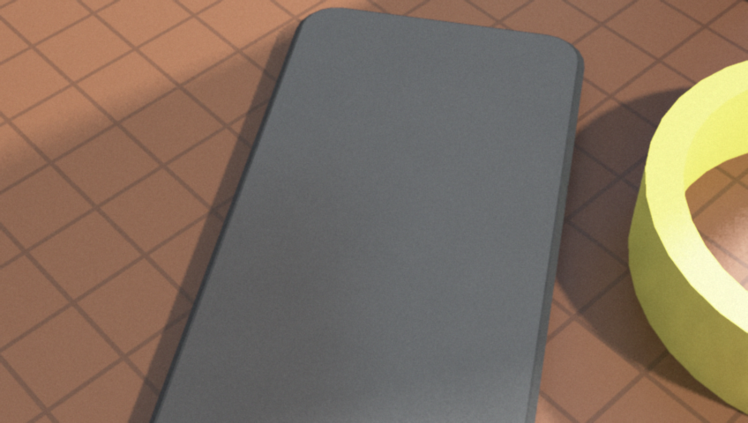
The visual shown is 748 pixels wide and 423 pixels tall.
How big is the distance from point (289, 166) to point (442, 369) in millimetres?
65

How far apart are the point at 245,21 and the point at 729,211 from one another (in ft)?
0.45

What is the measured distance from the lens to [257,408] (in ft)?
0.79

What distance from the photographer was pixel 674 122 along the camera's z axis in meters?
0.27

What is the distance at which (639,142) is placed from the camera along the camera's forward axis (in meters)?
0.30

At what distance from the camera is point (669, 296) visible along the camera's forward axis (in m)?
0.25

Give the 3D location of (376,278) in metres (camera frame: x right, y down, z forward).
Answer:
(0.000, 0.015, 0.260)

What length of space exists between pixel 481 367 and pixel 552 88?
84 millimetres

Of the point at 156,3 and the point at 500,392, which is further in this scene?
the point at 156,3

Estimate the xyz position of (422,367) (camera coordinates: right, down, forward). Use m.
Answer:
(0.010, 0.032, 0.246)

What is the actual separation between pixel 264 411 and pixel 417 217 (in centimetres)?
5.9

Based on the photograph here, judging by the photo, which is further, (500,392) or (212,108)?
(212,108)

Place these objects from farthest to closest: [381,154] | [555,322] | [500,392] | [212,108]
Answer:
[212,108], [381,154], [555,322], [500,392]

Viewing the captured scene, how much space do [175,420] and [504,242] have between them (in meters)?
0.08

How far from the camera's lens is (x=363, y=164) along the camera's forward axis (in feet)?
0.92

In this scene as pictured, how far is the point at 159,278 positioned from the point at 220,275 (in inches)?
0.71

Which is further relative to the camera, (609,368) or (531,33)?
(531,33)

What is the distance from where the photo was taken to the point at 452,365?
0.25 m

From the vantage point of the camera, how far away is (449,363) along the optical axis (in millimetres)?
246

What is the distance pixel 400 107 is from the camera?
29.4cm

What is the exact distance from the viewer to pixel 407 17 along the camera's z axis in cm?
31.5

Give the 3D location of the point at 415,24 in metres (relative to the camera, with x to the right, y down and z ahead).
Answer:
(0.011, -0.049, 0.313)

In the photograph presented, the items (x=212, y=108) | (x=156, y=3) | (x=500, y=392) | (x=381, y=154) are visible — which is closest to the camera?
(x=500, y=392)
